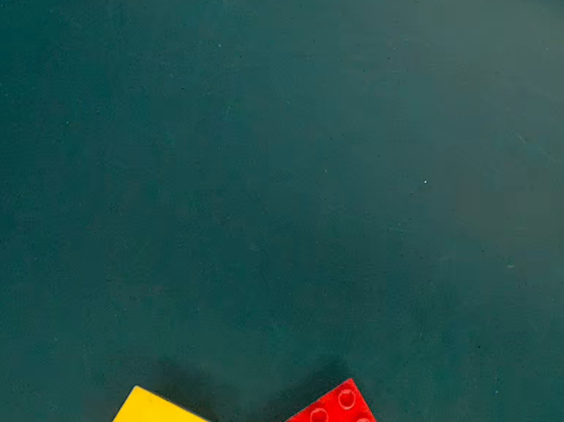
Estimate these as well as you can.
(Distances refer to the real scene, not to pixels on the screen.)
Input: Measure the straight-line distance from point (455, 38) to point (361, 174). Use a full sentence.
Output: Point (361, 174) lies at a distance from point (455, 38) of about 125 mm.
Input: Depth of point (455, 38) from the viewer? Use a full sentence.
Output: As far as I can tell, point (455, 38) is 338 mm from the camera.
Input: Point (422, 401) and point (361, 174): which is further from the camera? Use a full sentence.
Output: Of the pair point (422, 401) and point (361, 174), the one farther out is point (361, 174).
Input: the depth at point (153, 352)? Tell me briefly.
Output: Point (153, 352) lies at roughly 272 mm from the camera.
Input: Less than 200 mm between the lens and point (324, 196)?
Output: no
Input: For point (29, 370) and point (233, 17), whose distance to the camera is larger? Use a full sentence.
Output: Given point (29, 370) and point (233, 17), the farther one from the lens is point (233, 17).
